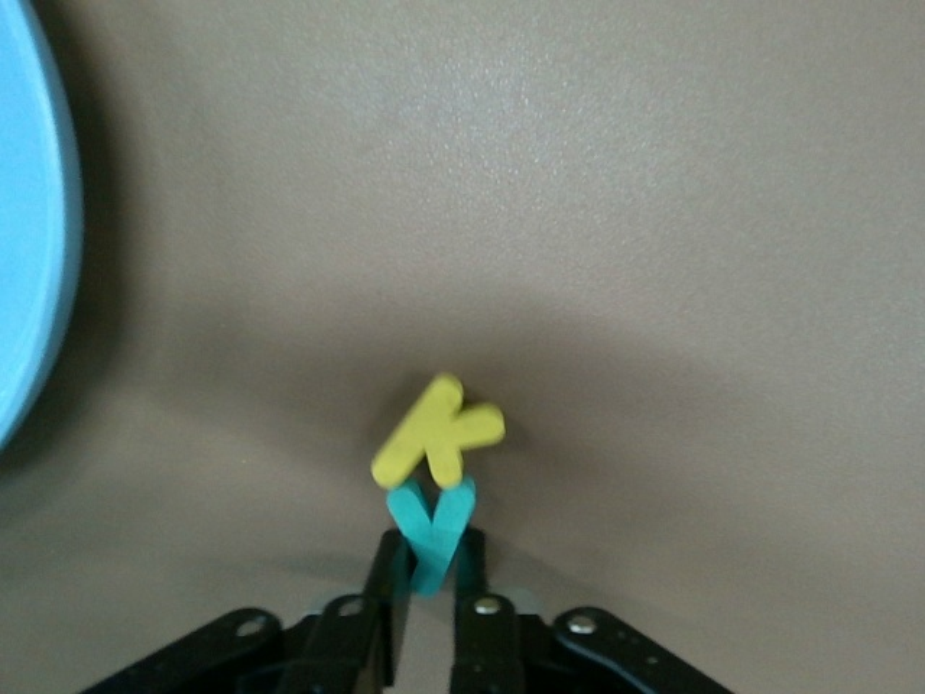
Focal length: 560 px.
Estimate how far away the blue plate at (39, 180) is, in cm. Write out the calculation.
Physical span ~ 7.6 cm
Edge pixels: (40, 31), (40, 389)
Apparent span = 389 - 31 = 358 px
Depth = focal length * physical span / apparent span = 560 * 7.6 / 358 = 11.9 cm
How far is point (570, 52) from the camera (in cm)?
13.3
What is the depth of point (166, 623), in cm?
16.4
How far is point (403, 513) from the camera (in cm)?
14.6
